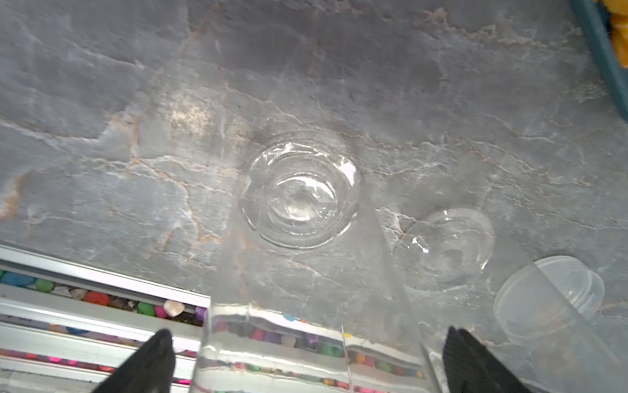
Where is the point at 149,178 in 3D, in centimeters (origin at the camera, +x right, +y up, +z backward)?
(-7.6, 0.8, -14.4)

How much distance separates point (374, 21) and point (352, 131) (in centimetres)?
4.4

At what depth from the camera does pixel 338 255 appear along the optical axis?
0.181m

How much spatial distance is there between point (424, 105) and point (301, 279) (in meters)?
0.111

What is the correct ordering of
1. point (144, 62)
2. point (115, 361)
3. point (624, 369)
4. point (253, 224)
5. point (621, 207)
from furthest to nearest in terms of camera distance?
point (624, 369)
point (115, 361)
point (621, 207)
point (253, 224)
point (144, 62)

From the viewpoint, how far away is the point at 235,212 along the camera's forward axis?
15.9 centimetres

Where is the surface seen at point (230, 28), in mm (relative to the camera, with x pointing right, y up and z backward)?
(-32, 60, -115)

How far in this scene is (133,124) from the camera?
130 mm

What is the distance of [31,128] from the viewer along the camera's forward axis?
12.6 cm

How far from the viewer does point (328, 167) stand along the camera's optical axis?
0.496ft

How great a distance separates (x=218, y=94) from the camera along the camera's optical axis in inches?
5.01

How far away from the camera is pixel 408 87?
135 millimetres

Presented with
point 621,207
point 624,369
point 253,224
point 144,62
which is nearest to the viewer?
point 144,62

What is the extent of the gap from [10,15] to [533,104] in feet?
0.704

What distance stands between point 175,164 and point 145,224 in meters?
0.037

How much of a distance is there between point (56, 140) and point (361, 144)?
13.3 centimetres

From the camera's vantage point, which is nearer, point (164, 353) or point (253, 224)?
point (164, 353)

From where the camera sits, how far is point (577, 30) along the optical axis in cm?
12.9

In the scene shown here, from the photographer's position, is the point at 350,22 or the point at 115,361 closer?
the point at 350,22

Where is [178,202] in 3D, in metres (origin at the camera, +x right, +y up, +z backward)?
(-0.066, -0.002, -0.152)

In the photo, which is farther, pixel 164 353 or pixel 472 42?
pixel 472 42

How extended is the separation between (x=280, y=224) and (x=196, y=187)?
45mm

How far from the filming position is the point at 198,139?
13.6cm
